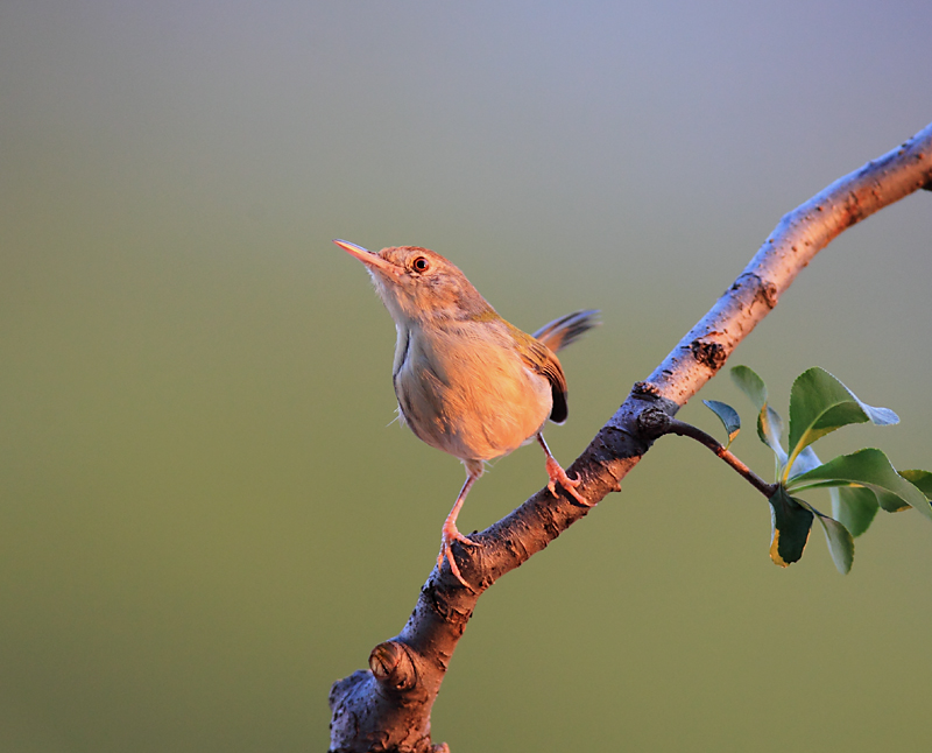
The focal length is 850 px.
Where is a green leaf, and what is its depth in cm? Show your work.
Pixel: (826, 409)
Opposite edges: (790, 412), (891, 410)
Size in the image = sqrt((891 - 790)^2 + (412 - 410)^2) = 101 px
Physical size: about 2.3 cm
Depth = focal length * physical size / size in the image = 850 * 2.3 / 101 = 19.4 cm
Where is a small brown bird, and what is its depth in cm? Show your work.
Pixel: (468, 368)
Opposite edges: (403, 247), (587, 506)
Size in the image = sqrt((587 - 403)^2 + (506 - 247)^2) = 318 px
Physical size: about 7.9 cm
Depth = focal length * physical size / size in the image = 850 * 7.9 / 318 = 21.1 cm
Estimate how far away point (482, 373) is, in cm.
20.5
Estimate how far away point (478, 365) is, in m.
0.206
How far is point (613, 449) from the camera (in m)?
0.198
